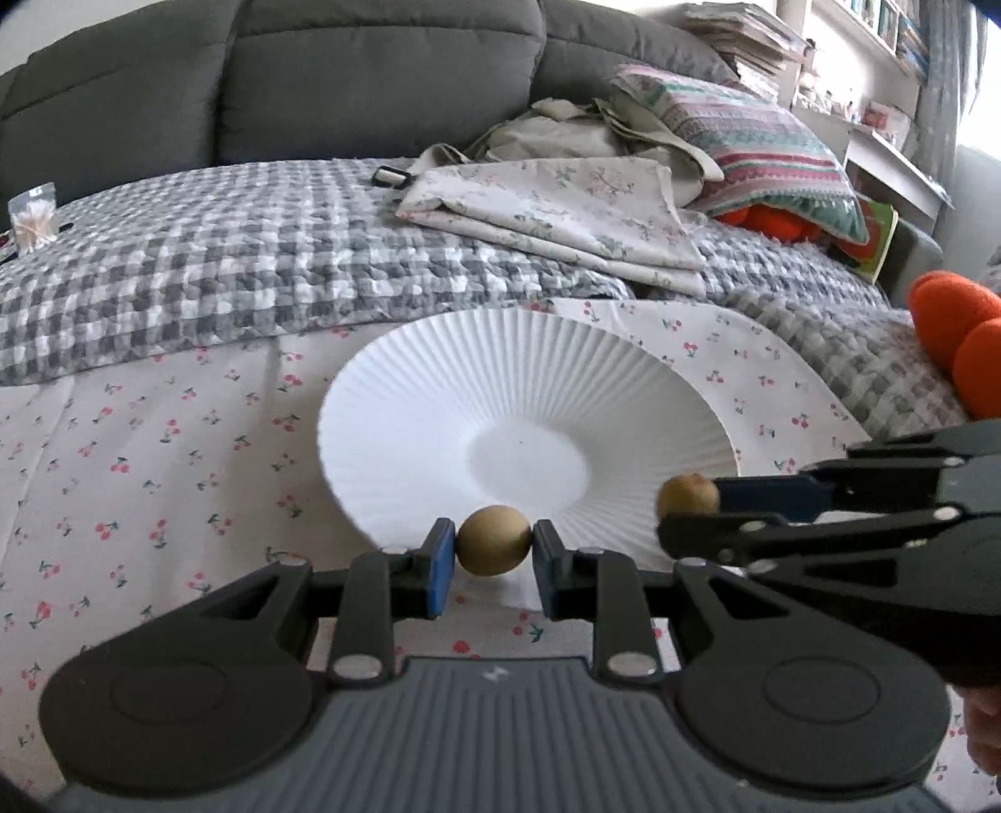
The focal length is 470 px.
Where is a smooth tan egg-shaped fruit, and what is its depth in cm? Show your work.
Position in the image: (495, 535)
Edges: (493, 505), (493, 575)
Apparent span = 575 − 505 = 70 px
Physical span ≈ 2.3 cm
Depth = focal length × physical span ÷ apparent span = 470 × 2.3 ÷ 70 = 15.4 cm
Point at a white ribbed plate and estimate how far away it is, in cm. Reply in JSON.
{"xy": [467, 410], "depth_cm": 27.2}
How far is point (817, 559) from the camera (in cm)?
8.8
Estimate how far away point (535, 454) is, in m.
0.26
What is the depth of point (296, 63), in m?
0.58
